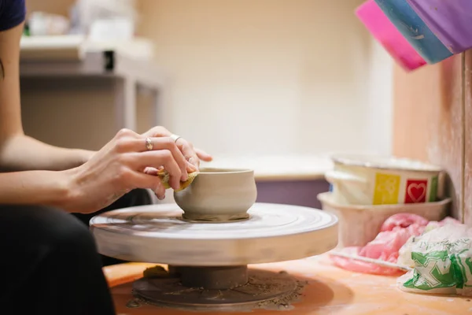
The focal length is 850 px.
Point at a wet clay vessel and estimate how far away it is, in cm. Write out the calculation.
Position in the image: (218, 195)
Edges: (178, 205), (256, 187)
Size in pixels = √((256 - 178)² + (205 - 187)²) = 80 px
Real size ≈ 9.9 cm
Depth = focal length · real size / size in pixels = 850 · 9.9 / 80 = 105.2 cm
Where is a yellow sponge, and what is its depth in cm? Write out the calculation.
Position in the image: (182, 184)
Edges: (160, 179), (193, 180)
Size in pixels = √((193 - 160)² + (180 - 179)²) = 33 px
Real size ≈ 3.9 cm
Depth = focal length · real size / size in pixels = 850 · 3.9 / 33 = 100.5 cm
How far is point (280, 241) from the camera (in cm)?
97.5
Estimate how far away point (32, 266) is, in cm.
82.1
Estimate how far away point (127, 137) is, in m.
1.001
